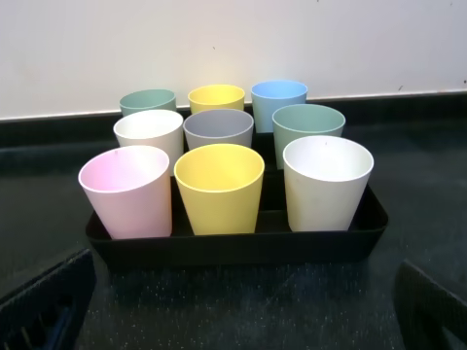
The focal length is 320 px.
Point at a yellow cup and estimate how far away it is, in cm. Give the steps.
Location: (220, 168)
Edges: (219, 144), (219, 233)
Size in pixels = 233 − 144 = 89 px
Physical size ≈ 8.1 cm
Distance from the camera = focal length × physical size ÷ size in pixels = 320 × 8.1 ÷ 89 = 29.1 cm
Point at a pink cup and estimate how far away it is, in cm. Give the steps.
Location: (125, 175)
Edges: (122, 148), (127, 237)
Size in pixels = √((127 − 122)² + (237 − 148)²) = 89 px
Physical size ≈ 8.0 cm
Distance from the camera = focal length × physical size ÷ size in pixels = 320 × 8.0 ÷ 89 = 28.8 cm
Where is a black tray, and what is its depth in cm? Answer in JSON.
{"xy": [276, 246], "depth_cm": 26.9}
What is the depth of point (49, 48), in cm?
45.1
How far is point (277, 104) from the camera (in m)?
0.391
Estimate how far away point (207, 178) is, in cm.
29.7
